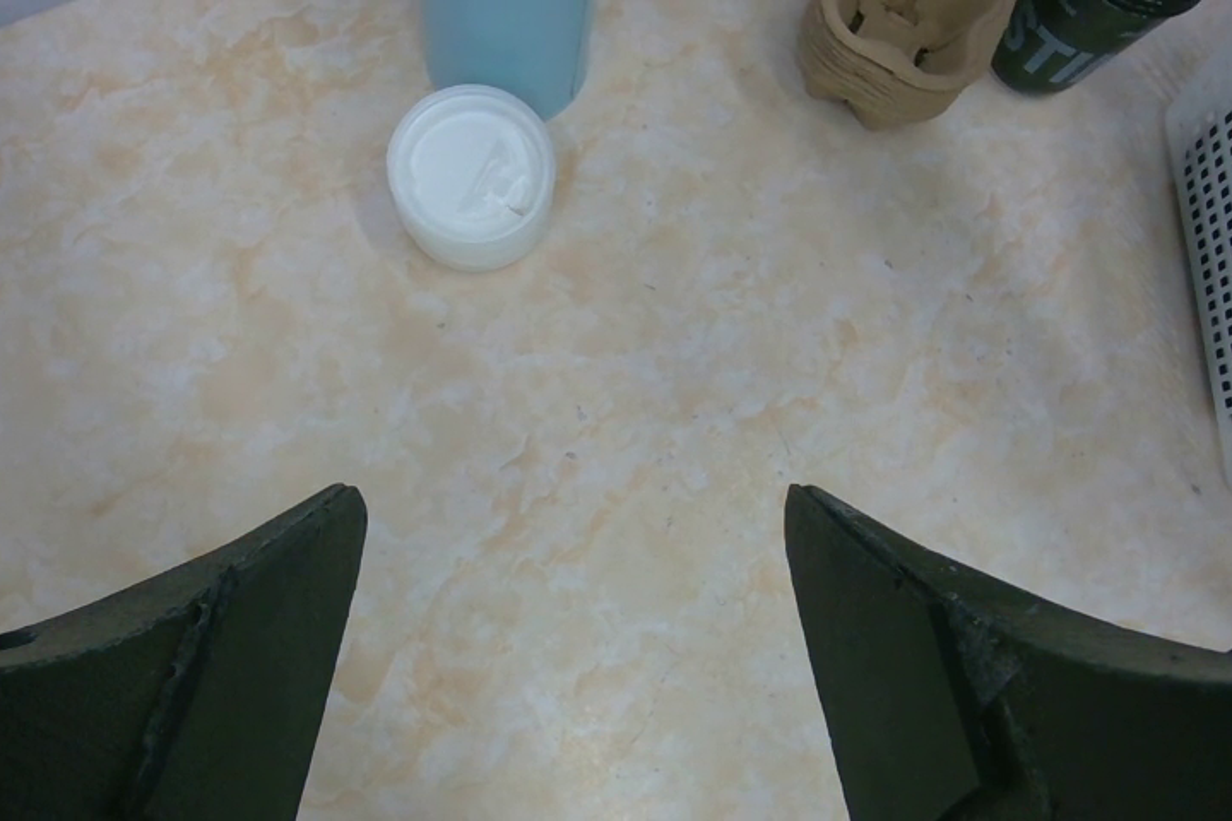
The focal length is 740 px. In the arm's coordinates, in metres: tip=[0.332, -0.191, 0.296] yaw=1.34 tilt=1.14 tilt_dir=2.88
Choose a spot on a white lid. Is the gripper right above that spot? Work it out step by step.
White lid: pixel (471, 153)
Where the gripper would land: (540, 576)
Offset right in the image ≈ -0.044 m
Offset up in the image ≈ 0.230 m
Image right, in the arm's axes = (cos(yaw), sin(yaw)) = (cos(1.34), sin(1.34)) = (0.229, 0.973)
Image up, in the arm's axes = (-sin(yaw), cos(yaw)) = (-0.973, 0.229)
Move = offset right · image right + offset up · image up = -0.044 · (0.229, 0.973) + 0.230 · (-0.973, 0.229) = (-0.234, 0.010) m
Goal = tip + move = (0.332, -0.191) + (-0.234, 0.010) = (0.098, -0.181) m
Length of the move = √((-0.234)² + 0.010²) = 0.234 m
Lined up (within 0.02 m)? 0.234 ≥ 0.02, so no
